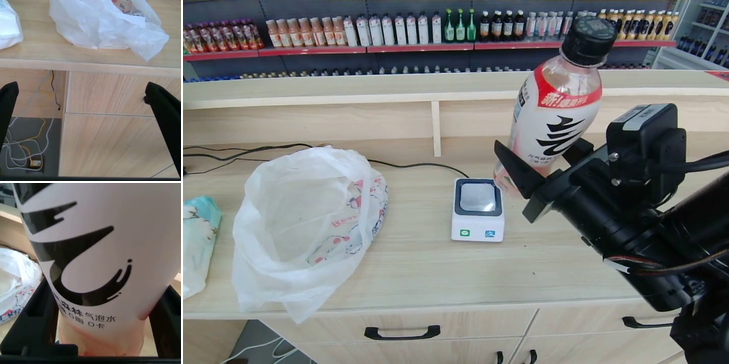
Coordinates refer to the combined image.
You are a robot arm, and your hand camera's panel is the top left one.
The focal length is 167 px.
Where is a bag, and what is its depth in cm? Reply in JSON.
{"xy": [106, 22], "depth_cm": 22.8}
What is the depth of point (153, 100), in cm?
12.4
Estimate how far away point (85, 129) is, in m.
0.44
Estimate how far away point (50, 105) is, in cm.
115.6
